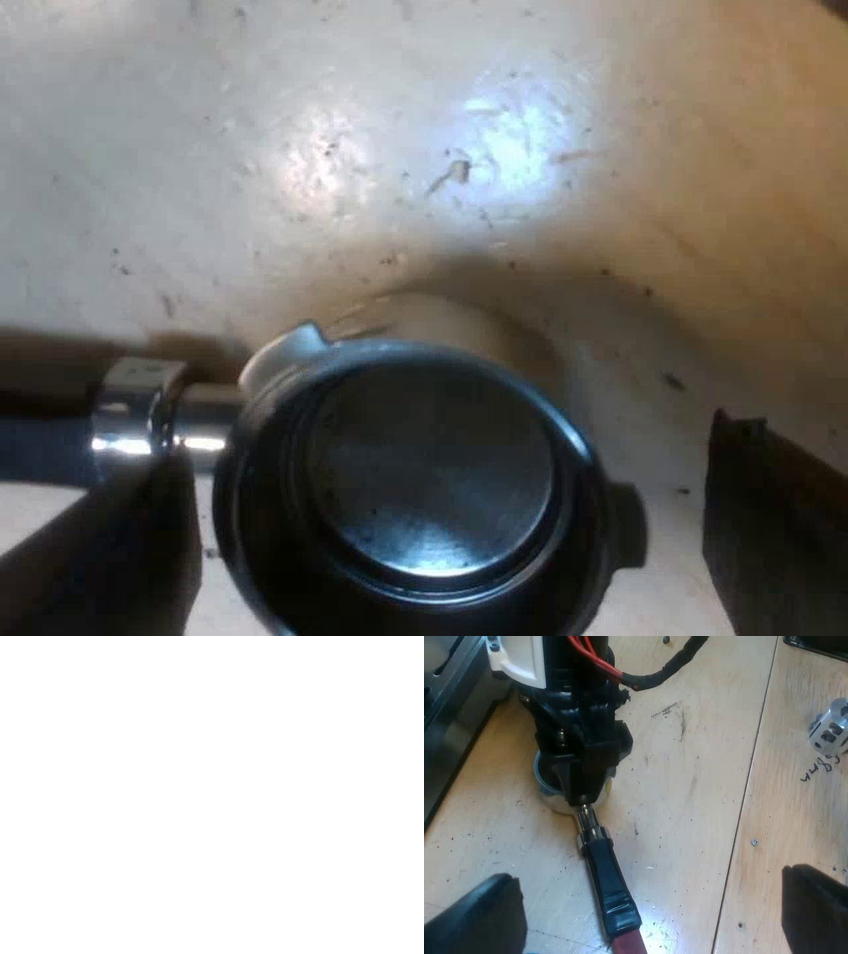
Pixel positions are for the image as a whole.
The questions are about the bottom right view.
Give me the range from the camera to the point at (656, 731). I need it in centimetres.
38.4
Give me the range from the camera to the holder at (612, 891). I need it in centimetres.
29.0
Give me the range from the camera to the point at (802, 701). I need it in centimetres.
41.9
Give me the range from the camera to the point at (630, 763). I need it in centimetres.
36.4
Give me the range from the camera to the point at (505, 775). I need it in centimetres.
34.7
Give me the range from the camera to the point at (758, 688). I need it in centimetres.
42.1
